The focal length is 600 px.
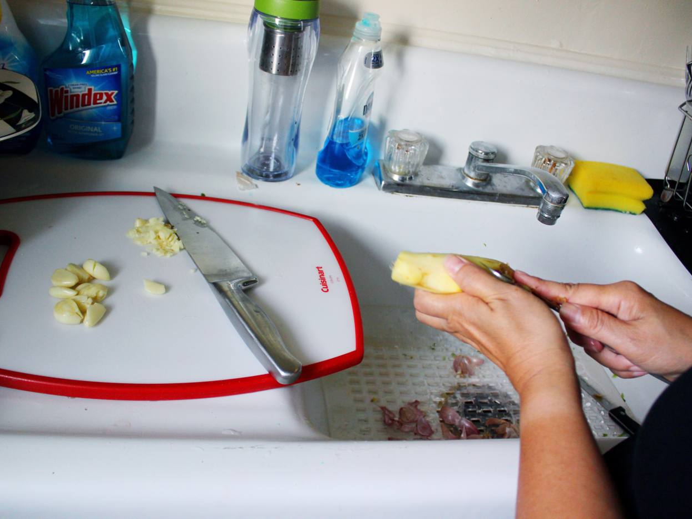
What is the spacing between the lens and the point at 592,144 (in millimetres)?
865

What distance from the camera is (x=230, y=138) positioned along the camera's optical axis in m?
0.82

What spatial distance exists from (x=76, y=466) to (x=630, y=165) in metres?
0.83

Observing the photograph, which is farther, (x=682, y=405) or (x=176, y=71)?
(x=176, y=71)

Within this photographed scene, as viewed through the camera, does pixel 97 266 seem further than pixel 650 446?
Yes

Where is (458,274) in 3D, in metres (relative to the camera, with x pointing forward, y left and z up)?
(0.45, -0.09, -0.01)

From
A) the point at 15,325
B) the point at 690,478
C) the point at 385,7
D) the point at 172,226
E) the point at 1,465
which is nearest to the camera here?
the point at 690,478

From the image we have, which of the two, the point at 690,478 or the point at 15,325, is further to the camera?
the point at 15,325

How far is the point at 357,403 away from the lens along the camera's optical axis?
0.71 m

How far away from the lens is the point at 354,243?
80 cm

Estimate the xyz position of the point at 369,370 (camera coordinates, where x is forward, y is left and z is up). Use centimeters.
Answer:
(76, -3, -14)

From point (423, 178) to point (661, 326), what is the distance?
403 millimetres

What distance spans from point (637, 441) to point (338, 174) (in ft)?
1.66

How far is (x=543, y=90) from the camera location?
0.82 m

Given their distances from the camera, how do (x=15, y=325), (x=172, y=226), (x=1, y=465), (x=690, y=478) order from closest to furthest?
(x=690, y=478) → (x=1, y=465) → (x=15, y=325) → (x=172, y=226)

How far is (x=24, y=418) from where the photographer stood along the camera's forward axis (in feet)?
1.48

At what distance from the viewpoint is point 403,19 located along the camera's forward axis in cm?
77

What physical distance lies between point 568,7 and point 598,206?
0.89 feet

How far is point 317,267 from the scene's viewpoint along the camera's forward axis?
0.64 m

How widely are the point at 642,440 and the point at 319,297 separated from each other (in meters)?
0.33

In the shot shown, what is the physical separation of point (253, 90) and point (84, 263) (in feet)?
1.01

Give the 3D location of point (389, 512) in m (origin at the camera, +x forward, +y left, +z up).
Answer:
(0.42, -0.03, -0.18)

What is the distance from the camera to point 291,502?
41 centimetres
